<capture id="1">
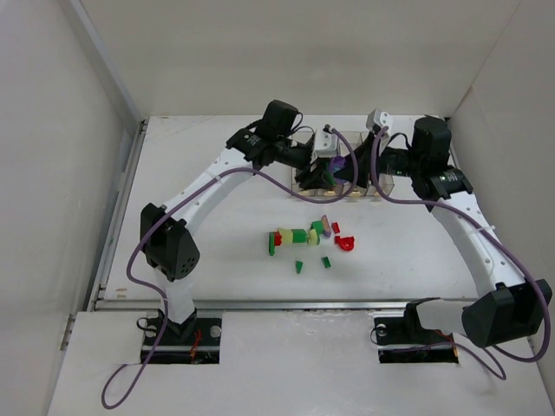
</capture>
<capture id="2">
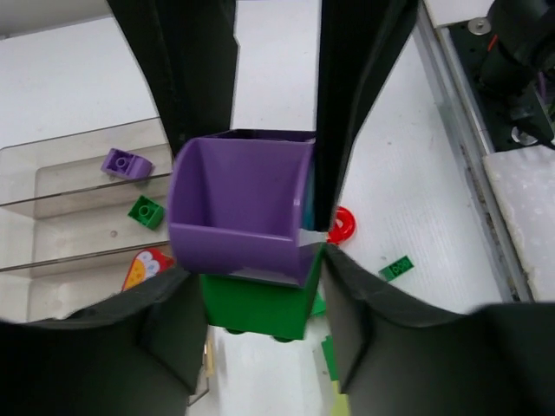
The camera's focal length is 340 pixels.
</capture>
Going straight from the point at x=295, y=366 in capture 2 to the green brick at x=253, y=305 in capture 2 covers 306 mm.
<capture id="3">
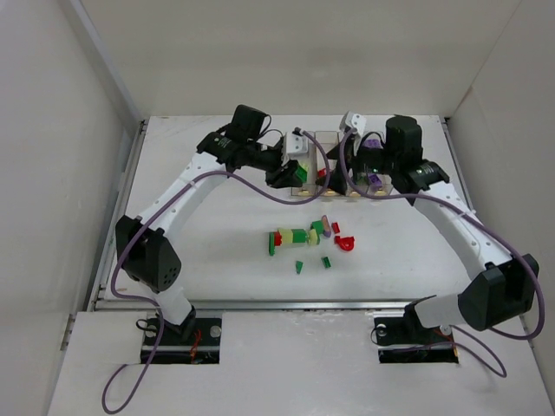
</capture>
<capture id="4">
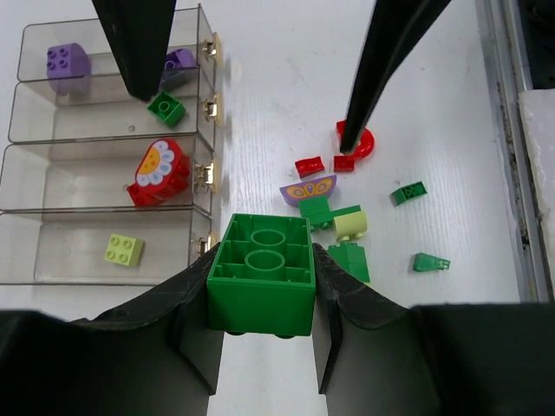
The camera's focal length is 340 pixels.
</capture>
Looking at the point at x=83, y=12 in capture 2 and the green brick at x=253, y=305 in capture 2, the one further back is the point at x=83, y=12 in capture 2.
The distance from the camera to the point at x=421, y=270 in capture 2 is 387 mm.
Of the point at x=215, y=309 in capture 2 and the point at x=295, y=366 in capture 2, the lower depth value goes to the point at x=215, y=309 in capture 2.
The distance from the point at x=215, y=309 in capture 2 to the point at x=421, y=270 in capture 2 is 337 mm.
